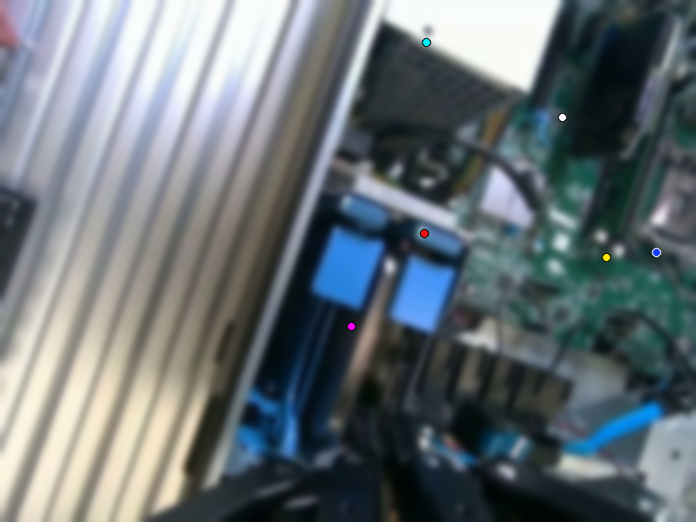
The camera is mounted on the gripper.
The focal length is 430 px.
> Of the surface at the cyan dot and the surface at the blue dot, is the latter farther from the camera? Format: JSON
{"result": true}
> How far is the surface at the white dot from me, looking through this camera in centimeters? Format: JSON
{"result_cm": 33.3}
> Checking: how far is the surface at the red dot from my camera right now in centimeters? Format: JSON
{"result_cm": 16.2}
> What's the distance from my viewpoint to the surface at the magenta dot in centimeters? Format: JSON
{"result_cm": 17.6}
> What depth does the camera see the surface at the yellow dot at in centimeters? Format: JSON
{"result_cm": 35.0}
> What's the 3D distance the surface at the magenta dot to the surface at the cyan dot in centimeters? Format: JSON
{"result_cm": 11.1}
